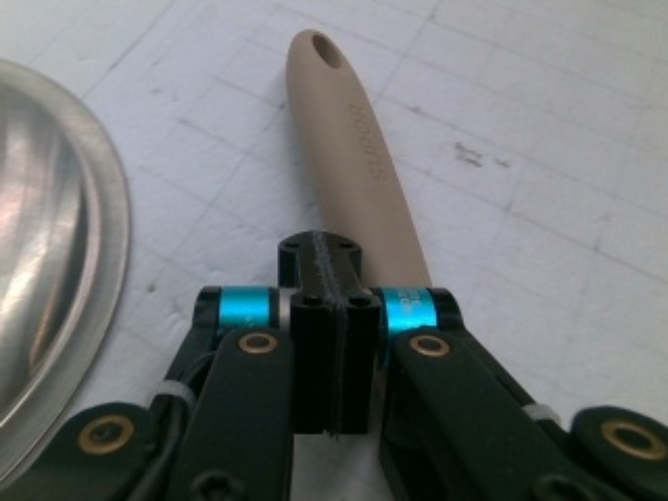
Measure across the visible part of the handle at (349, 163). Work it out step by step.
Real size ≈ 1.9 cm
Edges: (311, 177), (388, 150)
Size in the image = √((388 - 311)² + (177 - 150)²) = 82 px
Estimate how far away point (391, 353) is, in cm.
6.8
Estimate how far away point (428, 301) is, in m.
0.075
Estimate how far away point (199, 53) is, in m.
0.149
